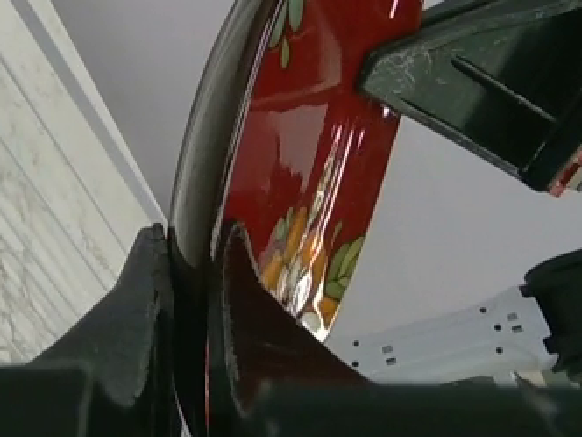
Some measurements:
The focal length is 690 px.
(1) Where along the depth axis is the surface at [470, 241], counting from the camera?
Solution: 35.8 in.
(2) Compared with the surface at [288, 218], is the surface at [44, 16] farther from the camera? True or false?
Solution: True.
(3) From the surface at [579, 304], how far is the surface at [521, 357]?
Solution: 2.4 in.
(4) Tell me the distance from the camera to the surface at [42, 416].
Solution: 1.3 in.
